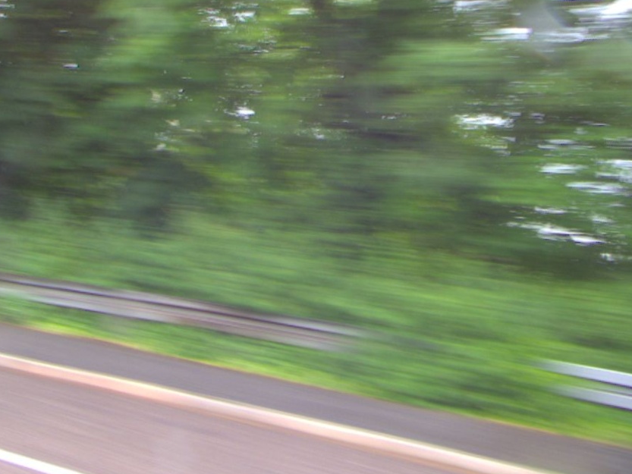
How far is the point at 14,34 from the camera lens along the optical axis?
11707 mm

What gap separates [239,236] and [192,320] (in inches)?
59.9

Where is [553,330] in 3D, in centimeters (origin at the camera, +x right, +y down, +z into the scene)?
(221, 84, 706)

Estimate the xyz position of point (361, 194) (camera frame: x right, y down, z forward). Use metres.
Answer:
(0.66, -0.60, 11.02)

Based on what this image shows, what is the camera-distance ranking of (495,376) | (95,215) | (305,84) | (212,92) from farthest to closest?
(95,215)
(212,92)
(305,84)
(495,376)

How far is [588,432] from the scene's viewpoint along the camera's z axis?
651cm

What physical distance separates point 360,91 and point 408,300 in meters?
3.58

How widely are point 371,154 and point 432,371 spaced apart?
462 centimetres

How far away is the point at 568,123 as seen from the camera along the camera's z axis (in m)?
8.24

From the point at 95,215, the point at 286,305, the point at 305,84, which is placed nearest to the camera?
the point at 286,305

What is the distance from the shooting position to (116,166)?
48.5ft

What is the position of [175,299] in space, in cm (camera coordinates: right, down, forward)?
(-163, 70, 860)

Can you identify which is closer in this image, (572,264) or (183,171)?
(572,264)

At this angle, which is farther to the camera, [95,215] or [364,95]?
[95,215]

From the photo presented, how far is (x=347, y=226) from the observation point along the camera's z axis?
35.1 feet

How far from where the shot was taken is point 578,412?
656 cm

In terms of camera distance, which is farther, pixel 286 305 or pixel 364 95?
pixel 364 95

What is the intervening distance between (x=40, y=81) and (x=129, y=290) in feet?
14.8

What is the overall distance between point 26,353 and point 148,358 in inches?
48.0

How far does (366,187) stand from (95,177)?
5.22m

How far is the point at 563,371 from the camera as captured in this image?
697cm

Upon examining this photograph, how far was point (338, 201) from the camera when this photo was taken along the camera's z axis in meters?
11.1

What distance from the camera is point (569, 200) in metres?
7.22
